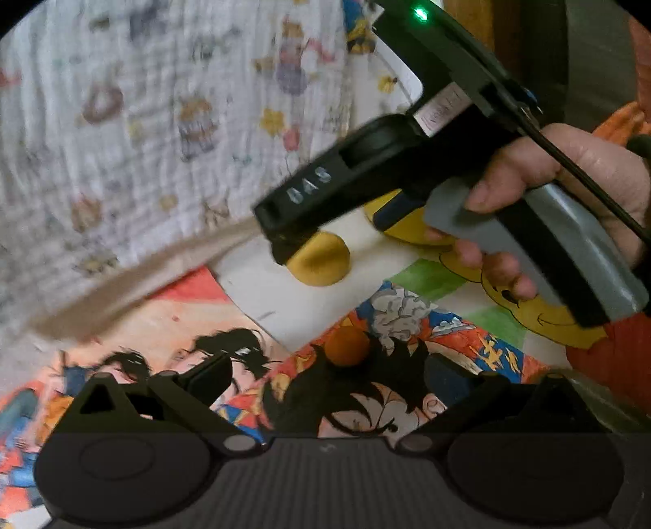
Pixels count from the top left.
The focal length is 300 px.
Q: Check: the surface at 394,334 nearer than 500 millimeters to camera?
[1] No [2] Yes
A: 2
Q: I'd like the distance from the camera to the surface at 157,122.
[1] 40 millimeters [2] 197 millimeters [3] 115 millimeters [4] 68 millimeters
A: 2
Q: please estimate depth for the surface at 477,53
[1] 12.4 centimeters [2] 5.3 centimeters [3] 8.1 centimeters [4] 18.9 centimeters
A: 3
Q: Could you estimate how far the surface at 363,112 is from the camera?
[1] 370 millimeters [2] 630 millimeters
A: 1
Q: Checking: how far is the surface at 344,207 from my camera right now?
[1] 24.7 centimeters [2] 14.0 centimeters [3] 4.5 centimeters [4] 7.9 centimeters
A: 2
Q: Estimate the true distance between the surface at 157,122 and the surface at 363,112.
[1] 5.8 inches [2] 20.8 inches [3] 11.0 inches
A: 3
